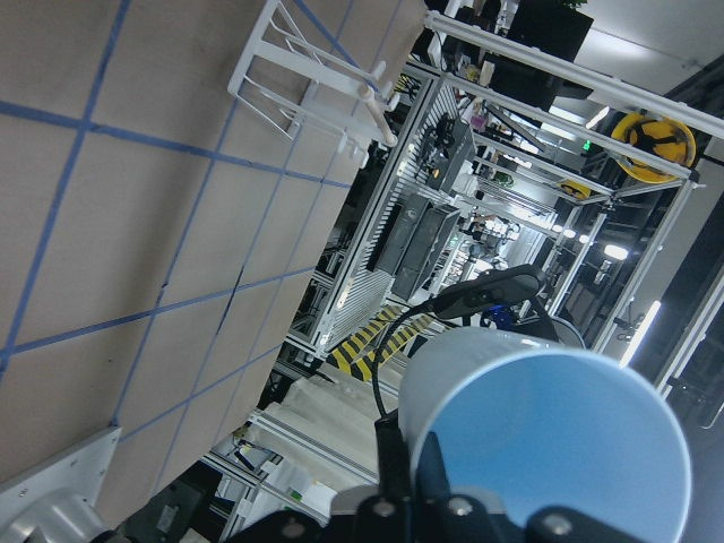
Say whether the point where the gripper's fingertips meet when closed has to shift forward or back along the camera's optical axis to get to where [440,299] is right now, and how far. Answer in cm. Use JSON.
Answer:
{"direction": "forward", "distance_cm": 27.2}

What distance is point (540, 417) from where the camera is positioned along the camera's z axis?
20.1cm

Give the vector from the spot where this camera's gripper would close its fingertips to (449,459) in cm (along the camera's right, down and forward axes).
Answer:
(2.1, 1.6, 4.8)

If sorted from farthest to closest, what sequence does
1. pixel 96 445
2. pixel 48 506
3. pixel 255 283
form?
pixel 255 283, pixel 96 445, pixel 48 506

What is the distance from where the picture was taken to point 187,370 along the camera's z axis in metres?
0.955

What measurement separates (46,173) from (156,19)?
7.12 inches

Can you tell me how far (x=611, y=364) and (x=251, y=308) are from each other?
3.345 feet

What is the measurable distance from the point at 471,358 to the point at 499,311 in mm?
274

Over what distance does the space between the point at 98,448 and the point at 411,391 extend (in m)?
0.740

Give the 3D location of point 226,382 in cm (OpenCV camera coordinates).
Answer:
(-31.6, 25.0, 119.8)

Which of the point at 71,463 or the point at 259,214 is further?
the point at 259,214

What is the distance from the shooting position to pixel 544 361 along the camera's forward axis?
191 mm

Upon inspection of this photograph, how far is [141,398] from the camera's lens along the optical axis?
0.840 meters

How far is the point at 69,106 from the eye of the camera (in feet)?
1.505

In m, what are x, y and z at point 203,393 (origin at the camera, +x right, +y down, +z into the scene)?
(-0.334, 0.246, 1.081)

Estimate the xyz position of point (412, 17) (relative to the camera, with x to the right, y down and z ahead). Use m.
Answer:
(0.111, -0.605, 1.237)

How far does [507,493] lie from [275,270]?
995 mm

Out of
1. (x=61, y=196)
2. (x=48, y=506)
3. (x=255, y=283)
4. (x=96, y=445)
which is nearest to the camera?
(x=61, y=196)

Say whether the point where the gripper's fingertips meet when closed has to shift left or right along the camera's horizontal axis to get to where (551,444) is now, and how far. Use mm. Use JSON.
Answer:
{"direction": "right", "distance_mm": 57}

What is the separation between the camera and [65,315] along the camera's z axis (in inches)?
22.72

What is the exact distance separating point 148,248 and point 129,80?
0.745ft

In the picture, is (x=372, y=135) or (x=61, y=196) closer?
(x=61, y=196)

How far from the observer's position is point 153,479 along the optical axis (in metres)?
1.042

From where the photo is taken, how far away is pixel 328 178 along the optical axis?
1208 mm

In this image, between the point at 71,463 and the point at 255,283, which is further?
the point at 255,283

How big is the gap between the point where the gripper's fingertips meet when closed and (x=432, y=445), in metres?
0.019

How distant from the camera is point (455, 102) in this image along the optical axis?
2.243 meters
